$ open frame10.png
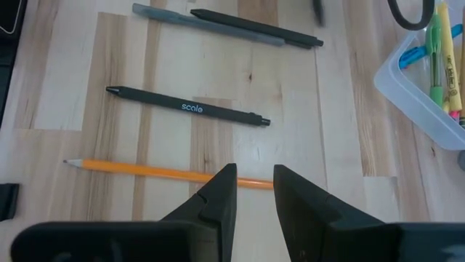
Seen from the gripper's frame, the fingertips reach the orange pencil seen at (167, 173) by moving 6 cm to the left, 4 cm down and 7 cm forward.
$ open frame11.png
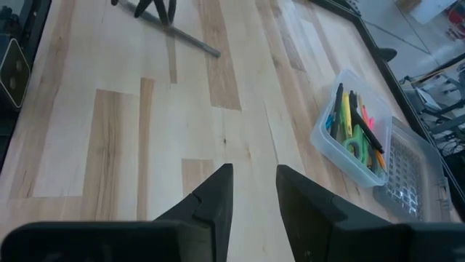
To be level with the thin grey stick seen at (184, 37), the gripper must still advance 27 cm.
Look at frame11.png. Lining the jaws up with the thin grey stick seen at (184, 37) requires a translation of 8 cm to the left and 6 cm up.
